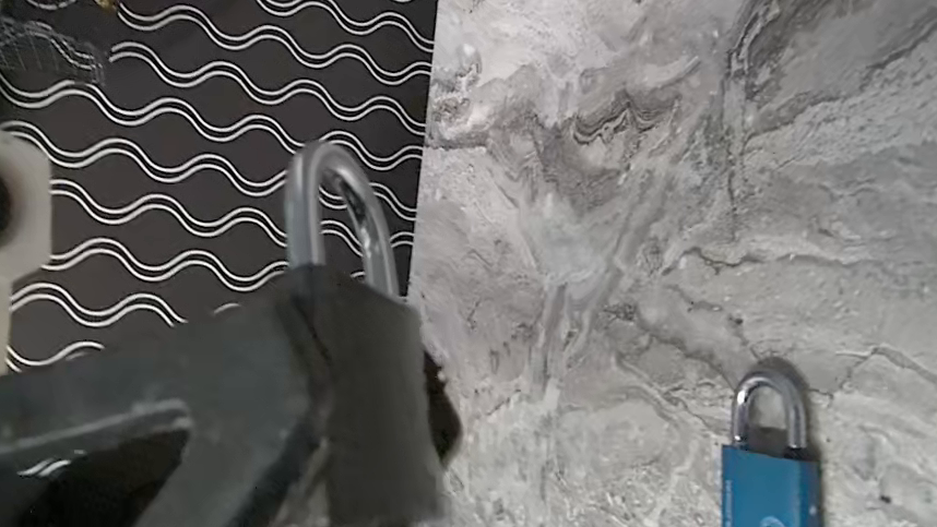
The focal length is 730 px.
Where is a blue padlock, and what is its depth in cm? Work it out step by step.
Location: (771, 484)
Edge pixels: (722, 469), (819, 469)
Apparent span = 819 - 722 = 97 px
Physical span ≈ 3.4 cm
Depth = focal length * physical span / apparent span = 730 * 3.4 / 97 = 25.6 cm
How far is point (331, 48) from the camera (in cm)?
72.1
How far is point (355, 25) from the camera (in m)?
0.73
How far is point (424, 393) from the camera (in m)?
0.10
